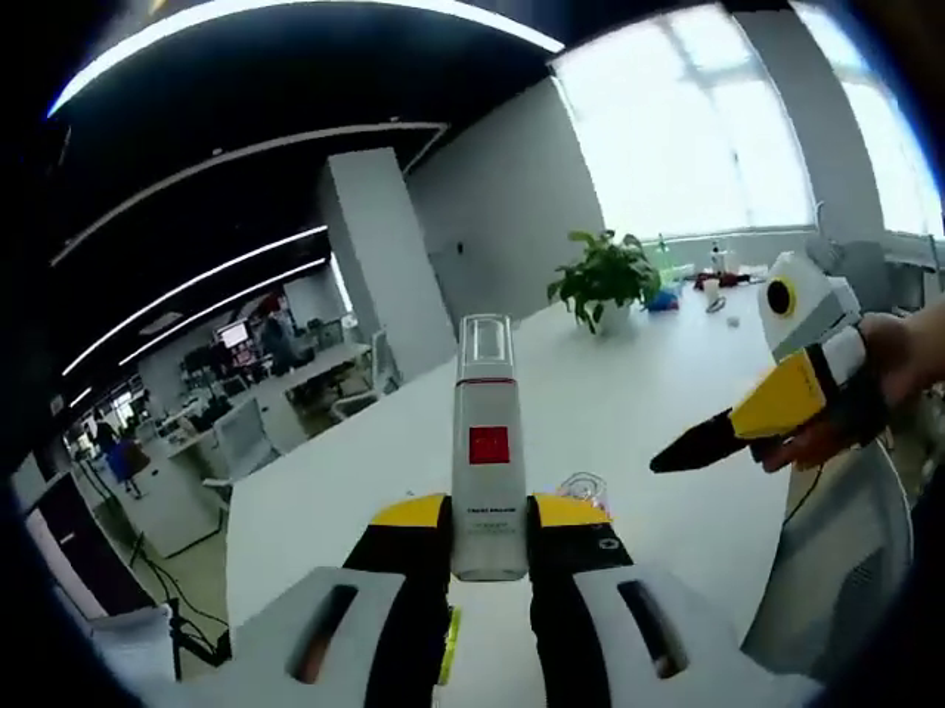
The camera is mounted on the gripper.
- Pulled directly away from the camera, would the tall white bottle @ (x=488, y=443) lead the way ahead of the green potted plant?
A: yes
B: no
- B: no
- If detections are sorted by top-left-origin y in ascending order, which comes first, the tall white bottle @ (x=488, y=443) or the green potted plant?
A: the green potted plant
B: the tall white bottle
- A: the green potted plant
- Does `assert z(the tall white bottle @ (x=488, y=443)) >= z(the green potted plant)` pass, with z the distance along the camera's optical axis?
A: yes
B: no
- B: no
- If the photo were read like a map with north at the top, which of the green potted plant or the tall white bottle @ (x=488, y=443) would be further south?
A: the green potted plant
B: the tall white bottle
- B: the tall white bottle
